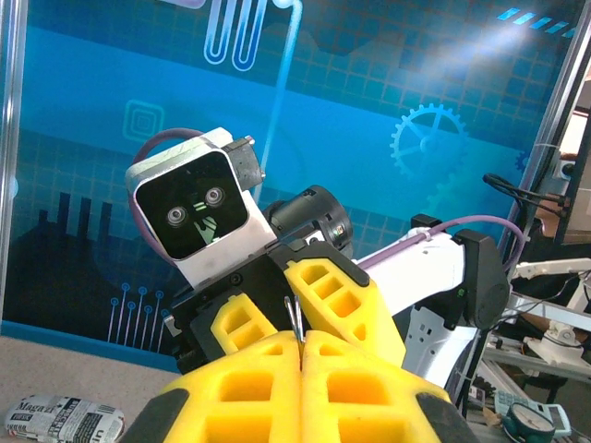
Q1. If I'm looking through this camera, how far away is the spot at (221, 23) (centimetres)? Digits only.
A1. 65.5

Q2. What's the camera's distance to the spot at (395, 52) (centimetres)? Digits only.
A2. 66.8

Q3. What depth does the camera see the spot at (154, 298) at (centimetres)? Digits only.
A3. 76.4

